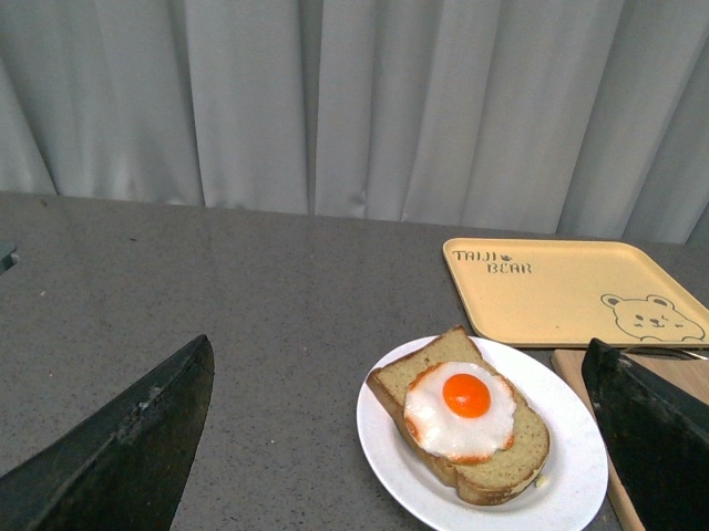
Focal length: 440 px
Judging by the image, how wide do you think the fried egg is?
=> 8.6 cm
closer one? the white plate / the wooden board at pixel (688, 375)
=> the white plate
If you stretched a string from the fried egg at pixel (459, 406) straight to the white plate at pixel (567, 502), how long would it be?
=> 10.1 cm
